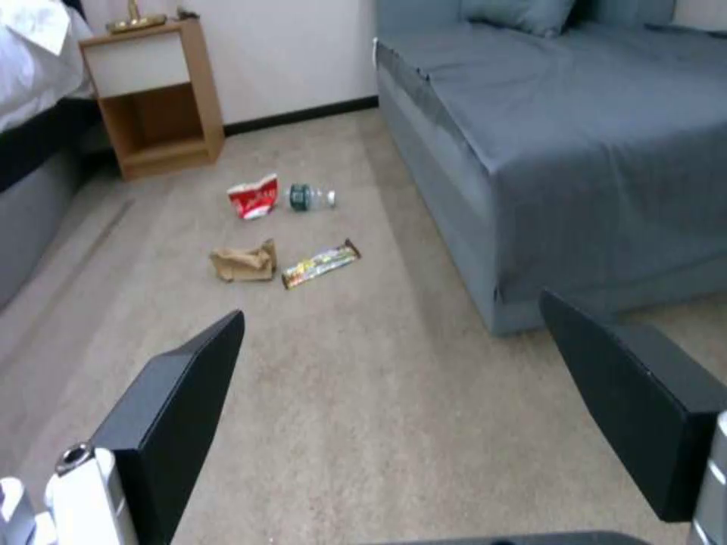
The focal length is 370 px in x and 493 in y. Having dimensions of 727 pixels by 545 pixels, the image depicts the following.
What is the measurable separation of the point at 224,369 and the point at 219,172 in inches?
64.46

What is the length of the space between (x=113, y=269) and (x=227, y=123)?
100.4cm

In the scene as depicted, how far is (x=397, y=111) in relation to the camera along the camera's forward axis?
1.28 m

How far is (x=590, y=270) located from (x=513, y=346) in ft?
0.56

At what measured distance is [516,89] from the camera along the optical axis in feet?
2.56

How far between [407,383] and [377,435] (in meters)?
0.10

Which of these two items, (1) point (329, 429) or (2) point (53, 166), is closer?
(1) point (329, 429)

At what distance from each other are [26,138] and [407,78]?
123.9cm

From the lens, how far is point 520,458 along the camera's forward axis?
1.847ft

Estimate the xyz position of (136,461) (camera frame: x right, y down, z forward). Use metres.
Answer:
(-0.043, 0.028, 0.070)

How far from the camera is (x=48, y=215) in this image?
1.31m

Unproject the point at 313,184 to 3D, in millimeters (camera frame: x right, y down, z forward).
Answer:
(-183, -236, 1394)

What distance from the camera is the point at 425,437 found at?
23.91 inches

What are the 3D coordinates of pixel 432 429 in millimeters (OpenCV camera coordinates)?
(116, 200, 617)

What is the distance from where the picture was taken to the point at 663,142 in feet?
1.86

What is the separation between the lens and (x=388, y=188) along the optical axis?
4.249 ft

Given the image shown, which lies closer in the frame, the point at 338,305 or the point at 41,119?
the point at 338,305

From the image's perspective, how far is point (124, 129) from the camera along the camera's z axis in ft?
5.49

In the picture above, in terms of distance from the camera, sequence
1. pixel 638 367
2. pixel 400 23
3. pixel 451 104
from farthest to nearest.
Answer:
1. pixel 400 23
2. pixel 451 104
3. pixel 638 367

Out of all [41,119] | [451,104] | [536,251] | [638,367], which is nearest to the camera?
[638,367]

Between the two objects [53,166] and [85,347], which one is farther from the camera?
[53,166]

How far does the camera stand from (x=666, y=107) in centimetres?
61.7

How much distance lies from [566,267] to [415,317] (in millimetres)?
309
